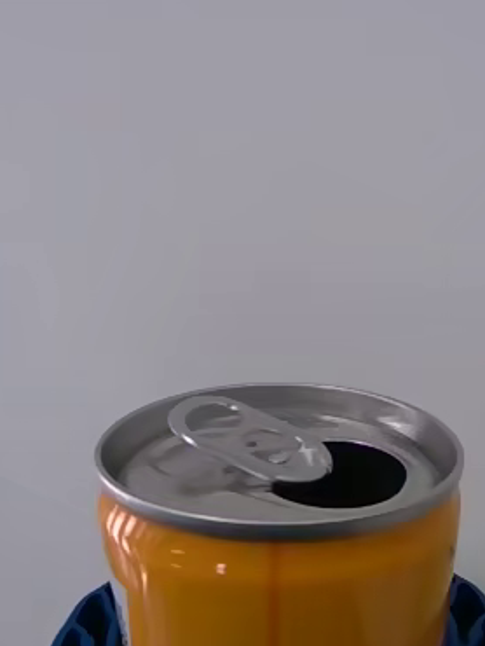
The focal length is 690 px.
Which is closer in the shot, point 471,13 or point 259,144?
point 471,13

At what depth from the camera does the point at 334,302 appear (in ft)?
1.145

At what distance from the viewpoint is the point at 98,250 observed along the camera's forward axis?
40.8cm

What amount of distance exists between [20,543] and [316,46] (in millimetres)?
421

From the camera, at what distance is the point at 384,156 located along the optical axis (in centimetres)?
31.5

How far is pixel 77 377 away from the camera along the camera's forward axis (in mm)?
447

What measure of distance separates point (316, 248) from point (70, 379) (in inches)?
7.72

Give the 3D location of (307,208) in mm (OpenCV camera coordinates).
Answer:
(33, -56, 340)

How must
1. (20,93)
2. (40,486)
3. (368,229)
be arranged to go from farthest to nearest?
(40,486) → (20,93) → (368,229)

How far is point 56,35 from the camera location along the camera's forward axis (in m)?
0.379

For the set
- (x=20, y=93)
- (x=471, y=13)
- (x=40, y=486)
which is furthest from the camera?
(x=40, y=486)

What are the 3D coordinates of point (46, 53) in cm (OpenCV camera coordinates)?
(-10.6, -14.6, 38.4)

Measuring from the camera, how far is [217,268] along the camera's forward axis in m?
0.376

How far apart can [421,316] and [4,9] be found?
11.02 inches

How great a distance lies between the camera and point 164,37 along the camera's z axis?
13.71 inches

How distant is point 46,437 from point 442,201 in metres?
0.312

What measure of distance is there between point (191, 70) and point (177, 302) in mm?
124

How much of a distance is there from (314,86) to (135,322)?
0.569ft

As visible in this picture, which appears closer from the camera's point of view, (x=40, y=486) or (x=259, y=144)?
(x=259, y=144)

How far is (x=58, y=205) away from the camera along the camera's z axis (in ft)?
1.346

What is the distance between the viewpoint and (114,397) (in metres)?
0.440

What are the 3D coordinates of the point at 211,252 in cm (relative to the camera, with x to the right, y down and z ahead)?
(-1.6, -3.8, 37.4)
